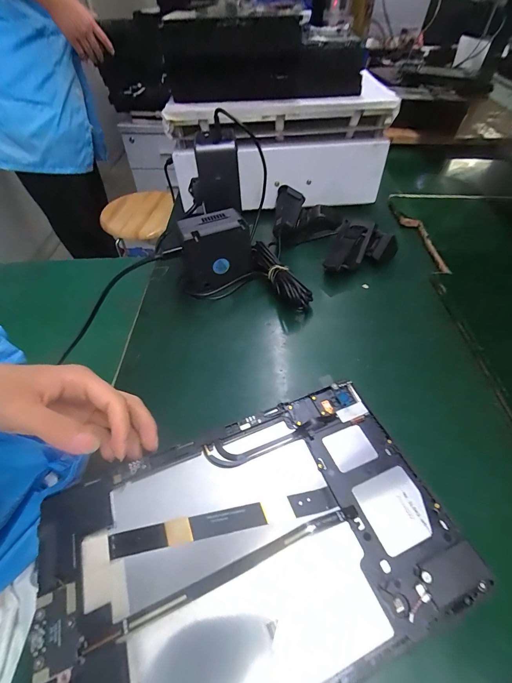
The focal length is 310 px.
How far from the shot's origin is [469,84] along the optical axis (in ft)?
2.614

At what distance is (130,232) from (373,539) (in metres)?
1.062

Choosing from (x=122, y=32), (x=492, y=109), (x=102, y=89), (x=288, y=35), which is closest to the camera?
(x=288, y=35)

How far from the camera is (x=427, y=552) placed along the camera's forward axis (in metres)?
0.183

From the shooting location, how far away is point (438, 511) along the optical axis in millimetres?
197

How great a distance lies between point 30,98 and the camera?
857mm

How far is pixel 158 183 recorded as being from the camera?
145.5 centimetres

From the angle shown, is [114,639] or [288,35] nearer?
[114,639]

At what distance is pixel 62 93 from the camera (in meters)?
0.887

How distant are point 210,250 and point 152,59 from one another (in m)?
1.285

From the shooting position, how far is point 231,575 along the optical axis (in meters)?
0.179

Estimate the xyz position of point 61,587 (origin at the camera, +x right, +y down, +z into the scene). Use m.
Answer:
(-0.111, 0.140, 0.177)

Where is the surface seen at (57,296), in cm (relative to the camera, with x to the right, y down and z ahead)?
(-51.0, -11.5, 80.1)

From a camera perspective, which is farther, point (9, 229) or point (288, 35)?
point (9, 229)

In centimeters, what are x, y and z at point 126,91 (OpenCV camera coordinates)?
(-52.0, -100.1, 124.6)

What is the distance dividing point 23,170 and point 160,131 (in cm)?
57.6

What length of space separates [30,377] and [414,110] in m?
0.916

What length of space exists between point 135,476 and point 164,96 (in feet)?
4.807

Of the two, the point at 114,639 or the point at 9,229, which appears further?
the point at 9,229

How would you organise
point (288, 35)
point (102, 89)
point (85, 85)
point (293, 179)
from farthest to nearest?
point (102, 89) > point (85, 85) > point (293, 179) > point (288, 35)

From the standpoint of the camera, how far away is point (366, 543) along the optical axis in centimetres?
18.7

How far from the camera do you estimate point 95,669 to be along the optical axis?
6.13 inches

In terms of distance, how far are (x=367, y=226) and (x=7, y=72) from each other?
1.054 meters
